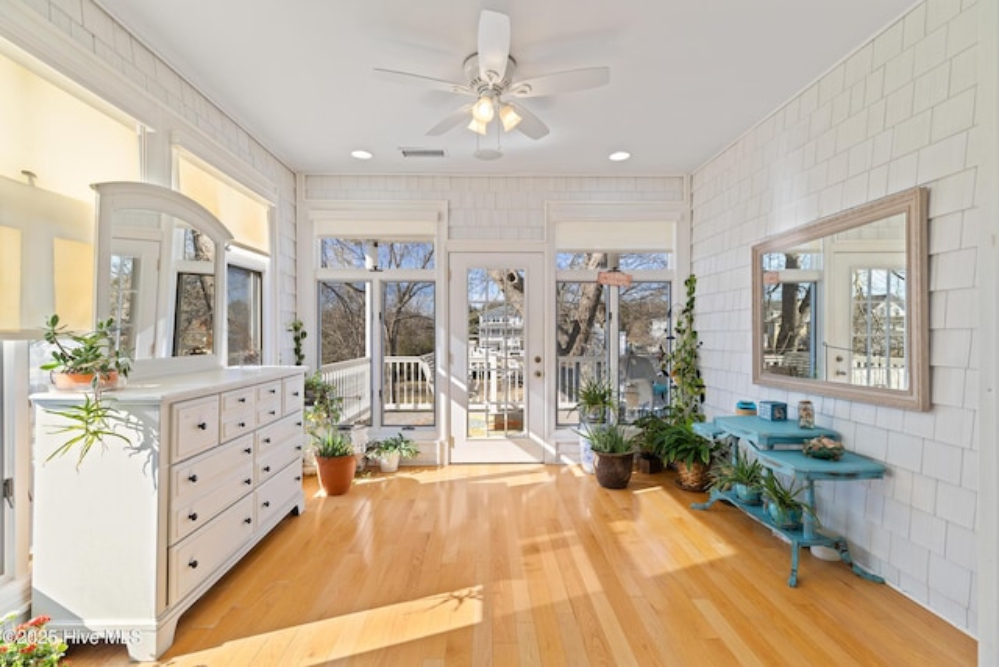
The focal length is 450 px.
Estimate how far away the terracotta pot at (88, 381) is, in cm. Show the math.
Edges: (51, 380), (119, 380)
Actual span ≈ 28.0 cm
Span in pixels = 119 - 51 = 68 px
Distance from the camera = focal length × actual span / span in pixels = 450 × 28.0 / 68 = 185.3 cm
